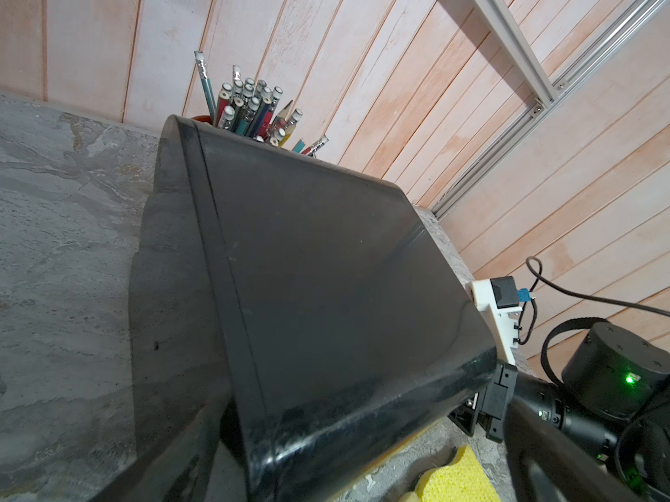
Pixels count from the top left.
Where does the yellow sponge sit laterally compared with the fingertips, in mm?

104 right

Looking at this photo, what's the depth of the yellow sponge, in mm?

315

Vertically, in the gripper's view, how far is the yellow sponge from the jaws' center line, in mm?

266 down

